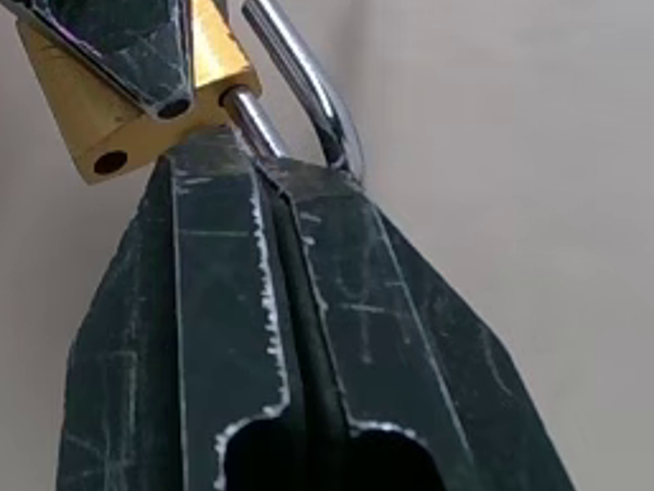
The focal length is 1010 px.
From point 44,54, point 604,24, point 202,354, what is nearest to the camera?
point 202,354

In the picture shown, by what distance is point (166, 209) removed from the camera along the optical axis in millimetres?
78

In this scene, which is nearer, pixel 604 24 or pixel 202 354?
pixel 202 354

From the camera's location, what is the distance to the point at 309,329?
2.78 inches

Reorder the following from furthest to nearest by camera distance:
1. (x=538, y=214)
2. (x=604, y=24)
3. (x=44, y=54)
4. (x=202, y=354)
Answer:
(x=604, y=24)
(x=538, y=214)
(x=44, y=54)
(x=202, y=354)

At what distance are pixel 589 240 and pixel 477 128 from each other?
41 millimetres

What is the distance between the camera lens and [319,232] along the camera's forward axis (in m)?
0.077

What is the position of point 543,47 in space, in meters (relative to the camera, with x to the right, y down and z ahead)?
(0.063, -0.059, 0.307)

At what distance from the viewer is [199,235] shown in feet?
0.242

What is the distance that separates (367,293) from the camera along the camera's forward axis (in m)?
0.072

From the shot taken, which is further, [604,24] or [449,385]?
[604,24]

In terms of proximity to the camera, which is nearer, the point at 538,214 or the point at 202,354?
the point at 202,354

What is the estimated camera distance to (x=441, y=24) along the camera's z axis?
0.300 metres

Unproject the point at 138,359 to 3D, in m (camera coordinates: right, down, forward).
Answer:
(-0.012, 0.007, 0.067)

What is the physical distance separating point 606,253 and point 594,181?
23 mm

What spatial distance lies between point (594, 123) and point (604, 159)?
0.52 inches

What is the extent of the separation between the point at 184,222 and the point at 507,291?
7.01 inches

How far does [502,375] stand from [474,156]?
7.97 inches

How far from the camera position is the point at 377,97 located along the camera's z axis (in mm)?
274

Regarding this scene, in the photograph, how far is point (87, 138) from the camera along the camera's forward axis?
0.115 meters

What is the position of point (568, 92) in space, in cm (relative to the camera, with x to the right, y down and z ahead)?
(6.7, -4.4, 29.6)

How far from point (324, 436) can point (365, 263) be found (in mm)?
14

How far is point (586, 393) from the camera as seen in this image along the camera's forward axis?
234 millimetres
